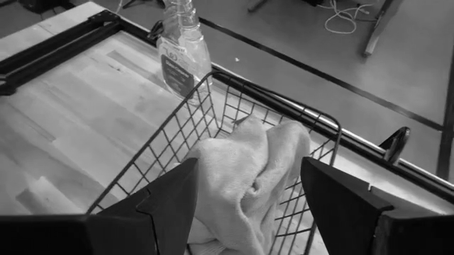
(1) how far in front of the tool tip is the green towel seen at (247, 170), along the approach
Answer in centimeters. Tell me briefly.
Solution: Around 14.4 centimetres forward.
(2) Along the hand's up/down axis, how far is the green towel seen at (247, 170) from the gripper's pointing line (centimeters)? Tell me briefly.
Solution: Around 8.8 centimetres down, I think.
